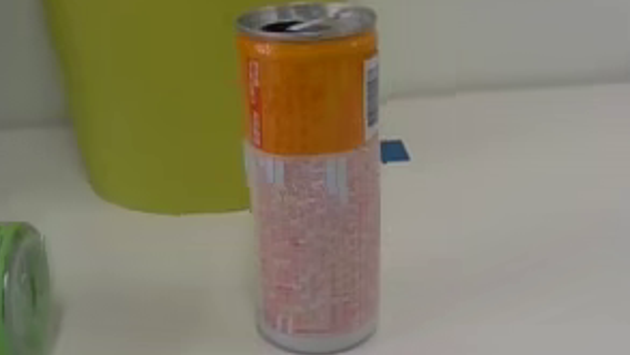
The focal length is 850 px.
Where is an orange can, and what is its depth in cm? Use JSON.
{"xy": [310, 93], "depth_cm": 29.3}
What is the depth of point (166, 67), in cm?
43.0
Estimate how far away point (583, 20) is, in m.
0.633
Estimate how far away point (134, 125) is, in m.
0.451
